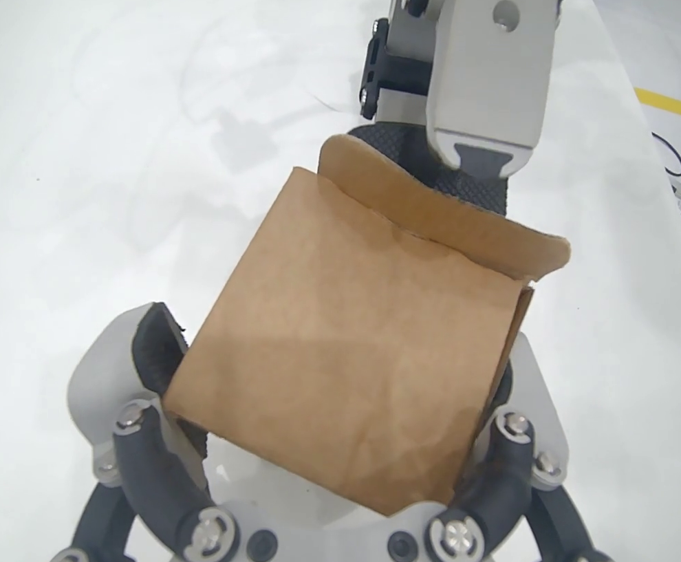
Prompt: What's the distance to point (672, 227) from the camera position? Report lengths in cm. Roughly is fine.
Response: 26 centimetres.

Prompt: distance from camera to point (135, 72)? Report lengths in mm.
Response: 235 millimetres.

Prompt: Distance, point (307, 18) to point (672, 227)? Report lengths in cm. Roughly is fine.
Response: 34 centimetres.

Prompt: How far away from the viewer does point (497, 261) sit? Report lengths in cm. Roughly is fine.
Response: 9 centimetres.

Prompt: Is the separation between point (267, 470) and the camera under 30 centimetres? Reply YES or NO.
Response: YES.

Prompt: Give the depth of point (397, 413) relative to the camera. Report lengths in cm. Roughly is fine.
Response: 8 centimetres.

